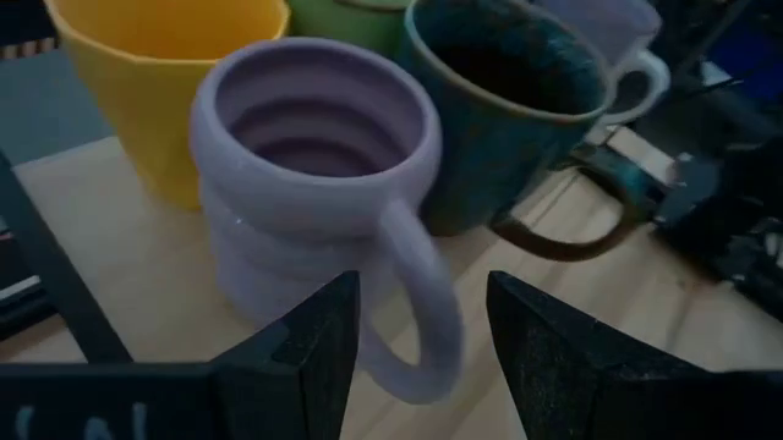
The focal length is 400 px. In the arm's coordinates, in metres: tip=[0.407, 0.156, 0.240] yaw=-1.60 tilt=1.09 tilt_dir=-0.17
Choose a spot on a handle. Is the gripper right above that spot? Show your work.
Handle: pixel (416, 293)
Going straight down, the gripper lands at: (427, 297)
Error right in the picture ≈ -0.002 m
Error up in the picture ≈ 0.002 m
Picture right, in the arm's axes = (cos(yaw), sin(yaw)) = (cos(-1.60), sin(-1.60)) = (-0.029, -1.000)
Picture up, in the arm's axes = (-sin(yaw), cos(yaw)) = (1.000, -0.029)
Move = error right × picture right + error up × picture up = -0.002 × (-0.029, -1.000) + 0.002 × (1.000, -0.029) = (0.002, 0.002) m
Target = tip + move = (0.407, 0.156) + (0.002, 0.002) = (0.409, 0.158) m
Length of the move = √(0.002² + 0.002²) = 0.003 m
Lined up (within 0.02 m)? 0.003 < 0.02, so yes
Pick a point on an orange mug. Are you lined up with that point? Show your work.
Orange mug: pixel (160, 73)
Going straight down, the gripper lands at: (427, 297)
Error right in the picture ≈ -0.096 m
Error up in the picture ≈ 0.073 m
Picture right, in the arm's axes = (cos(yaw), sin(yaw)) = (cos(-1.60), sin(-1.60)) = (-0.029, -1.000)
Picture up, in the arm's axes = (-sin(yaw), cos(yaw)) = (1.000, -0.029)
Move = error right × picture right + error up × picture up = -0.096 × (-0.029, -1.000) + 0.073 × (1.000, -0.029) = (0.076, 0.094) m
Target = tip + move = (0.407, 0.156) + (0.076, 0.094) = (0.483, 0.250) m
Length of the move = √(0.076² + 0.094²) = 0.121 m
Lined up (within 0.02 m)? 0.121 ≥ 0.02, so no
